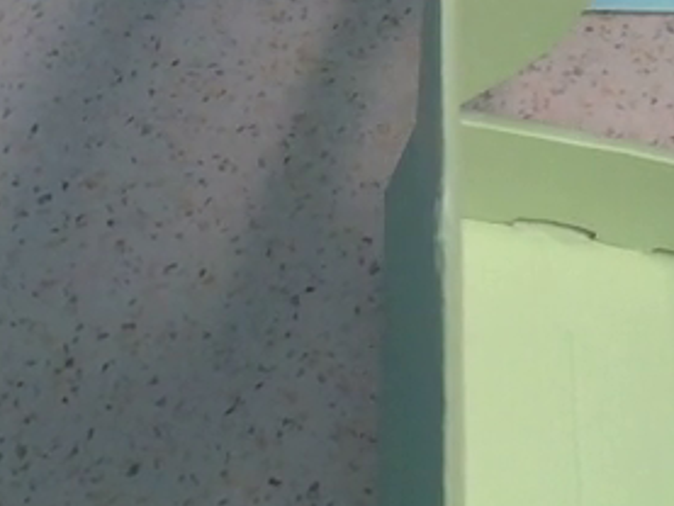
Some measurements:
**Can you tell how far the surface at (281, 237) is from the camera? Answer in centimetres.**
30.8 centimeters

**Range to the surface at (69, 346)? Answer in centimetres.**
30.3 centimeters

**Under 50 centimeters from the camera, the surface at (388, 200)?**
yes

**Distance of the surface at (273, 237) from the lens? Answer in centimetres.**
30.9 centimeters

**Estimate how far the surface at (273, 237) lies from the surface at (69, 346) in the physical scene. Answer in centimetres.**
7.1 centimeters

**Report the point-to-point distance between the surface at (205, 171) and the surface at (281, 237). Answer in centimetres.**
3.6 centimeters

**What is the distance between the camera and the surface at (205, 171)? Answer in centimetres.**
32.1 centimeters

